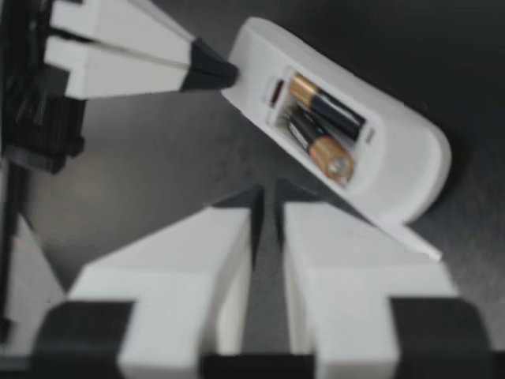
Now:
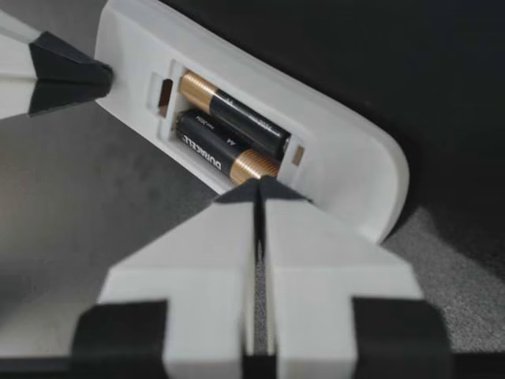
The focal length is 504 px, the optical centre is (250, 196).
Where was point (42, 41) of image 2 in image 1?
[197, 42]
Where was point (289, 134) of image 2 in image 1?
[365, 120]
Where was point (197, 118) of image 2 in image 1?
[297, 110]
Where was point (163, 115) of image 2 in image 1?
[273, 107]
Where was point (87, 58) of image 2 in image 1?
[222, 59]
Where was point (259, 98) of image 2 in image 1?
[346, 94]
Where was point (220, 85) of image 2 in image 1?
[319, 84]
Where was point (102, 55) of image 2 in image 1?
[233, 59]
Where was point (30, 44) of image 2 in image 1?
[191, 43]
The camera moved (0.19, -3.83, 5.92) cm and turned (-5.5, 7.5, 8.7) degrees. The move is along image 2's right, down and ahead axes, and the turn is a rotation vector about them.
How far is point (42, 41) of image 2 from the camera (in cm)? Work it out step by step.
Same point in image 1: (197, 42)
Lens distortion: small
Without the rotation = (197, 42) rotated by (5.5, -7.5, -8.7) degrees = (98, -2)
Parallax in x = 98 − 42 = 56 px
Pixels from centre = 98 − 250 = -152 px
Depth = (focal length × move right − pixels from centre × move ahead) ÷ parallax = (504 × 0.19 − (-152) × 5.92) ÷ 56 = (95.76 − (-899.84)) ÷ 56 = 995.6 ÷ 56 = 17.8 cm
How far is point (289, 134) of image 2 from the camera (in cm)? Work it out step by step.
Same point in image 1: (365, 120)
Lens distortion: small
Without the rotation = (365, 120) rotated by (5.5, -7.5, -8.7) degrees = (283, 60)
Parallax in y = 60 − 134 = -74 px
Pixels from centre = 60 − 196 = -136 px
Depth = (focal length × move down − pixels from centre × move ahead) ÷ parallax = (504 × (-3.83) − (-136) × 5.92) ÷ (-74) = (-1930.32 − (-805.12)) ÷ (-74) = -1125.2 ÷ (-74) = 15.2 cm
